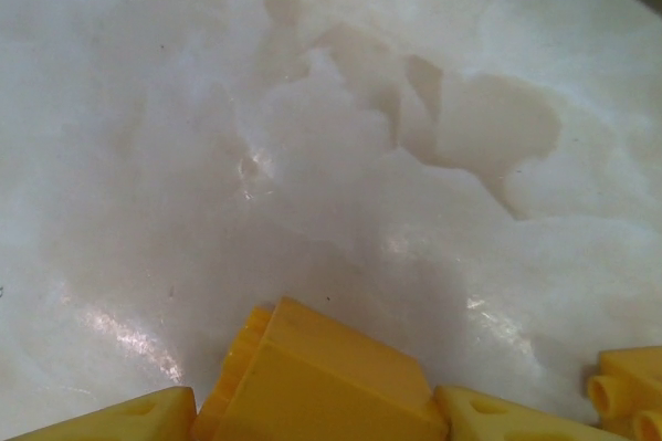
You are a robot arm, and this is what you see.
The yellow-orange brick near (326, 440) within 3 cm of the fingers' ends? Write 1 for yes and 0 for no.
1

